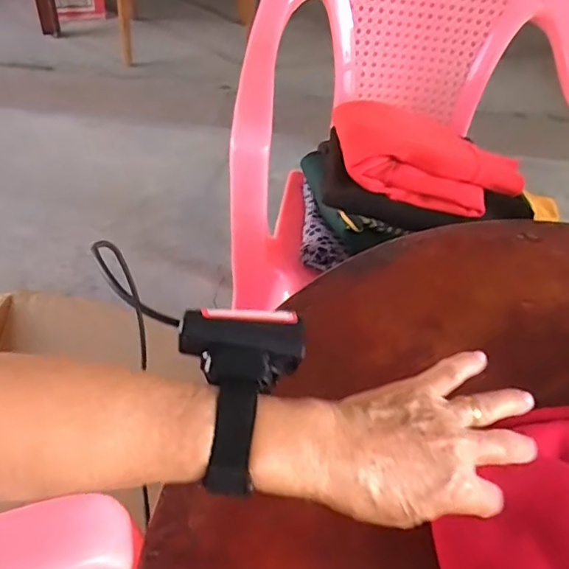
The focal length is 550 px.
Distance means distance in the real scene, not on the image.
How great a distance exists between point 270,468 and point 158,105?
5.009 ft

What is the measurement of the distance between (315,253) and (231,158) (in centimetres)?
16.5

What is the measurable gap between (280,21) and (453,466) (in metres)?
0.668

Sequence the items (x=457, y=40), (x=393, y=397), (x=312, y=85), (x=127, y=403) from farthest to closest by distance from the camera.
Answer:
(x=312, y=85) > (x=457, y=40) > (x=393, y=397) > (x=127, y=403)

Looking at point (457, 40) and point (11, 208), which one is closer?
point (457, 40)

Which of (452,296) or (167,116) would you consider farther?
(167,116)

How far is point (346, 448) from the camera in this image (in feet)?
0.961

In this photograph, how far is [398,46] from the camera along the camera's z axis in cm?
84.9

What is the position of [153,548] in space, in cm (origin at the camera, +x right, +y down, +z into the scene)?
(-8.3, 16.7, 34.6)

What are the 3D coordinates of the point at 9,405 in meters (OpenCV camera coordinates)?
(-0.128, 0.056, 0.254)

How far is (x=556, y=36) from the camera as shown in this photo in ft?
2.607

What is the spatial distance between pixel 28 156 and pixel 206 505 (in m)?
1.350

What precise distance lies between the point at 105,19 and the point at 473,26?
1460 mm

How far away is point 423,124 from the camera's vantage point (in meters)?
0.724

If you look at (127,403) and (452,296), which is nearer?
(127,403)

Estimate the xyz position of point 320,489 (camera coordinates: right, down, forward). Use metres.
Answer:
(0.019, 0.107, 0.286)

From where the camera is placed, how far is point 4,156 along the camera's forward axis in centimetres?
144.4

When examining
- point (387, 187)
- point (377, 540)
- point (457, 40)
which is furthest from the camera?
point (457, 40)

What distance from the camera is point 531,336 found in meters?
0.496

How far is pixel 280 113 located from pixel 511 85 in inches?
27.60

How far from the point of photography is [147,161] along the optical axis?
1532 millimetres

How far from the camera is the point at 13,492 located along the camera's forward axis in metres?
0.266

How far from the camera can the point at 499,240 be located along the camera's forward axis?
581 millimetres
